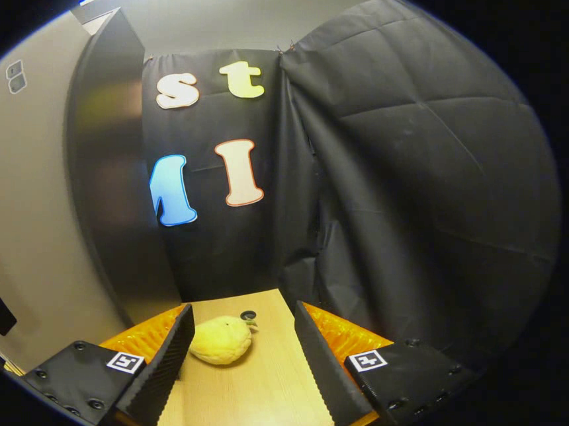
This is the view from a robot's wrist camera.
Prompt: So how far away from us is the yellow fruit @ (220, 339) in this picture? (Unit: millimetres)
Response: 404

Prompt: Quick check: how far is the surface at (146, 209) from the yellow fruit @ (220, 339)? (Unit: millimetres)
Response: 410

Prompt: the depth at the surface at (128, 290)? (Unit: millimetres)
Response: 260

